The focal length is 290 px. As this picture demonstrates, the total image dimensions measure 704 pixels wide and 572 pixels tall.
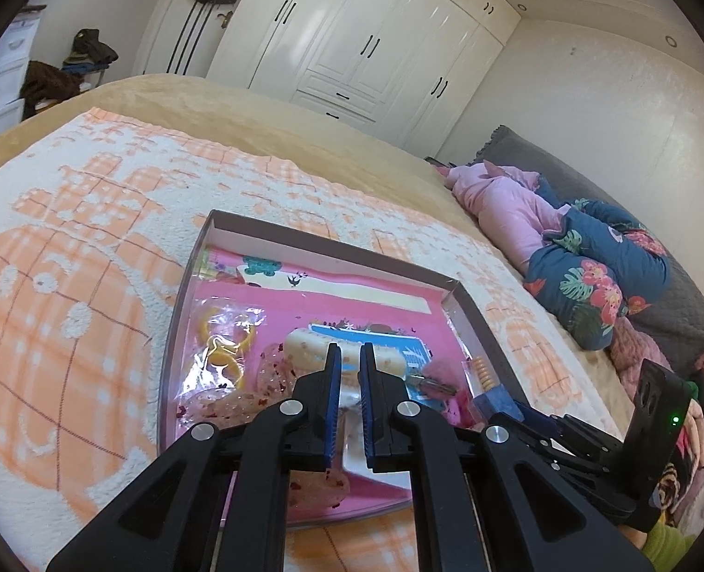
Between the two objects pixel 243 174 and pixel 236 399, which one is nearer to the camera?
pixel 236 399

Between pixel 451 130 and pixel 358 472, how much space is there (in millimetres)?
3111

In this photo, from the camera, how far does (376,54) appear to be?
186.3cm

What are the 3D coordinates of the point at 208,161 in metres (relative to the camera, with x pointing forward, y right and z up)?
(0.347, -0.207, 0.180)

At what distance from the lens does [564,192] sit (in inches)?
50.01

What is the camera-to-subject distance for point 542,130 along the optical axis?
1620 mm

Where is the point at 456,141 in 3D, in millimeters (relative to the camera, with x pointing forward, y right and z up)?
(2458, 1048, 1445)

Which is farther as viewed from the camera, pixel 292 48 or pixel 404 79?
pixel 404 79

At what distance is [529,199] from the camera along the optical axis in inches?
31.50

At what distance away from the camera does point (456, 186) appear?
3.958 feet

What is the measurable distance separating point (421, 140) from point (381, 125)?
46.9cm

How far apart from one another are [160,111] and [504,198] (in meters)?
1.015

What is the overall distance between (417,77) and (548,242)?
222.7 centimetres

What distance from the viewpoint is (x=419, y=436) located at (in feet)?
0.216

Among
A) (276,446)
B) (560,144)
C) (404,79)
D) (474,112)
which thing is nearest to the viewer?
(276,446)

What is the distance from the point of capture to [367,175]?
69.0cm

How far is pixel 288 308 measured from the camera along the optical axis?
23.0 centimetres

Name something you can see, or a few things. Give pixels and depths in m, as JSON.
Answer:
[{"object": "cream clip", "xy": [314, 351], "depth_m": 0.164}]
